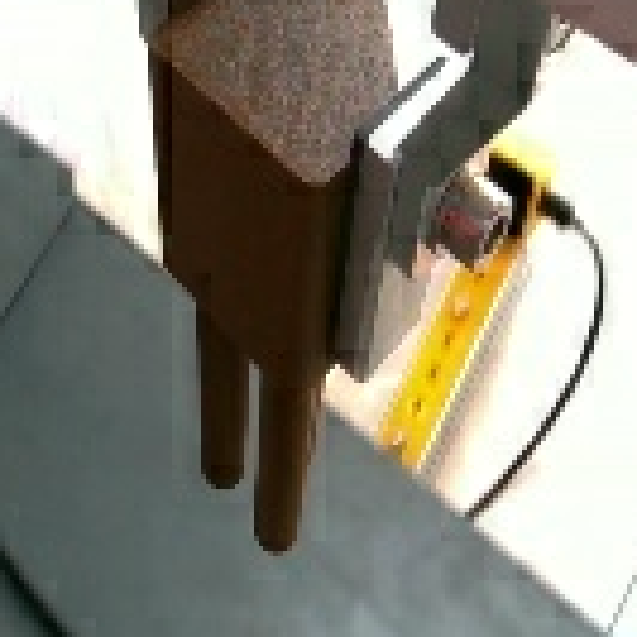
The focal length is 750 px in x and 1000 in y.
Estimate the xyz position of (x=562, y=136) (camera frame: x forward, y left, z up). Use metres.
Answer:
(0.573, -0.175, 0.098)

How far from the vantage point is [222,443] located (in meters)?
0.175

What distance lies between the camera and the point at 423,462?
52.3 cm

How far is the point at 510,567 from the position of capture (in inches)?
16.68

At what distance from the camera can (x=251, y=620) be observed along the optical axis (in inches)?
15.16

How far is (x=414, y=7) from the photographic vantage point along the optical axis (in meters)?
0.643

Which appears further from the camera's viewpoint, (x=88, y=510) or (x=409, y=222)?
(x=88, y=510)

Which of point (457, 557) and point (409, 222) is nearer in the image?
point (409, 222)

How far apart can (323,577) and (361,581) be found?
0.021 meters

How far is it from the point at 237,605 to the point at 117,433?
0.122 meters

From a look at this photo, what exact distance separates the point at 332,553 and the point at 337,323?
305 mm

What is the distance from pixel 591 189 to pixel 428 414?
0.550 feet

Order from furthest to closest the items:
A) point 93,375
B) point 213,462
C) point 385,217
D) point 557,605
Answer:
point 93,375, point 557,605, point 213,462, point 385,217

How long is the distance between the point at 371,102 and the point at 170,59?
34 millimetres

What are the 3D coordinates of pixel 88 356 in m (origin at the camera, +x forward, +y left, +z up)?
(0.498, 0.157, -0.020)

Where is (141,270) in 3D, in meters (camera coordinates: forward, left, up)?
(0.559, 0.134, 0.027)

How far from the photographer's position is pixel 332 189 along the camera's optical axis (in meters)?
0.113

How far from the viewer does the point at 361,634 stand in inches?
15.22

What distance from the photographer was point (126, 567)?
0.397m

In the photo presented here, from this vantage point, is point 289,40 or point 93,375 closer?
point 289,40

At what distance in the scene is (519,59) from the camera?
0.333ft

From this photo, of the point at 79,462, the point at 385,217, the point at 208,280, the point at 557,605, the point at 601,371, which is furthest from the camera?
the point at 601,371

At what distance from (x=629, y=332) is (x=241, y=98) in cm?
45.5
